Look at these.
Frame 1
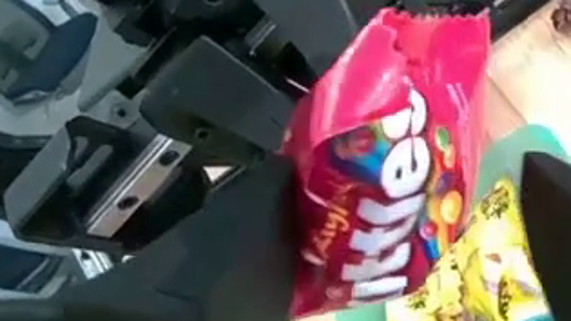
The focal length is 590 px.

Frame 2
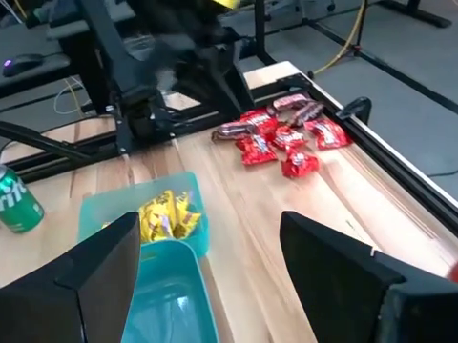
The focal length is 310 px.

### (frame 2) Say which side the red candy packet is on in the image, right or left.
right

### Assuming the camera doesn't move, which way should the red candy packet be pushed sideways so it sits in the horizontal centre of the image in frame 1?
left

